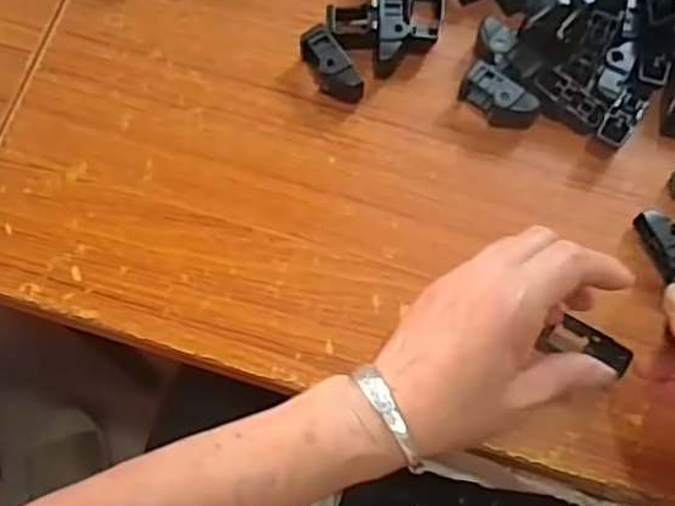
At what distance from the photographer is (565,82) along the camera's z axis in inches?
18.75

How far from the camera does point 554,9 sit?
0.46 meters

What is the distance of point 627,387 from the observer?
1.361 feet

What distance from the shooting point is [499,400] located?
336 millimetres

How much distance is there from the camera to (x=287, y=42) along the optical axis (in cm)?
50.6

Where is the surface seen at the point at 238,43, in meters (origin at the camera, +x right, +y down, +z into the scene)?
(-0.066, -0.133, 0.506)

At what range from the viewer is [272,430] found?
339 millimetres

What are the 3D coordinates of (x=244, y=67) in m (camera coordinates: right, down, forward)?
(-0.061, -0.116, 0.498)

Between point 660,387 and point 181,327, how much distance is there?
27.8 cm

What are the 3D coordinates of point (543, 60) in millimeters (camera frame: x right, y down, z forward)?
(127, -115, 481)

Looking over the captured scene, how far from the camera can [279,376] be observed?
0.42 meters

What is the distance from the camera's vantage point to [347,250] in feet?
1.47

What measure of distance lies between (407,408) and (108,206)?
23.6 cm

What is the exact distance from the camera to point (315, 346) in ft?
1.41

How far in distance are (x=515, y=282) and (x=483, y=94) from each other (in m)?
0.18

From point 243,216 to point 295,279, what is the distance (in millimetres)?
54
